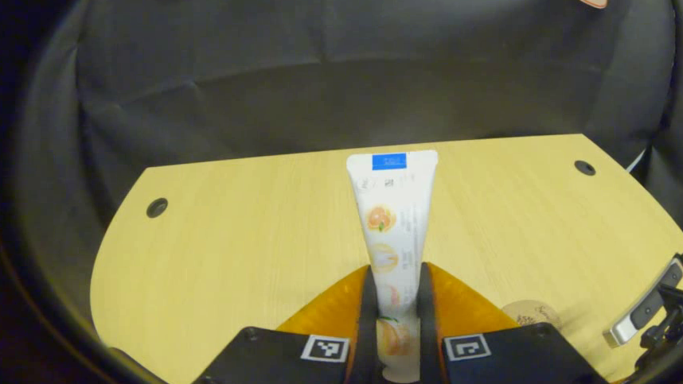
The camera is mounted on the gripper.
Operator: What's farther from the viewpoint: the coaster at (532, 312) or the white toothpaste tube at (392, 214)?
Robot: coaster
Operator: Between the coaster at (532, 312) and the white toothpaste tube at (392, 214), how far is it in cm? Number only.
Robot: 28.2
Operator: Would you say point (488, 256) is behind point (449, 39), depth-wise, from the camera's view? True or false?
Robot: false
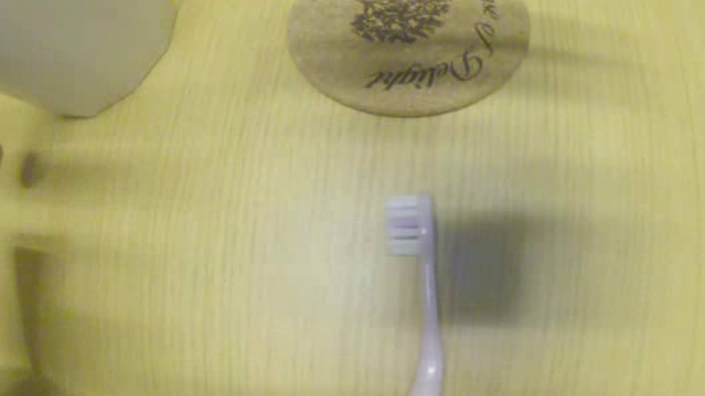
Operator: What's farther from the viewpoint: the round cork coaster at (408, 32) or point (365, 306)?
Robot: round cork coaster at (408, 32)
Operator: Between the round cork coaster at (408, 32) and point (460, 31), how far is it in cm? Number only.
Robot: 2.0
